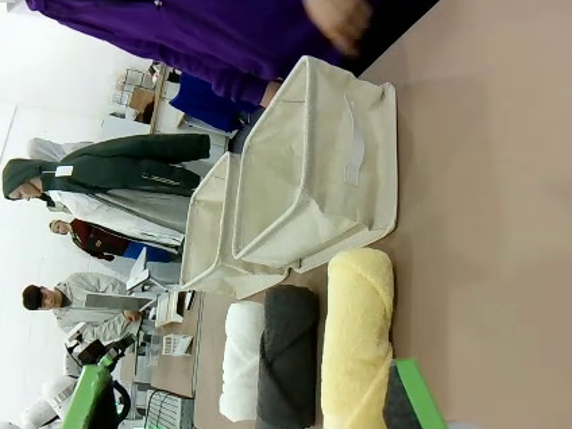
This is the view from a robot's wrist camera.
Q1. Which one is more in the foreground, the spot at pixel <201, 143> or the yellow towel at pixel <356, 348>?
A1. the yellow towel at pixel <356, 348>

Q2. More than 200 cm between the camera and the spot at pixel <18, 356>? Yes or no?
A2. yes

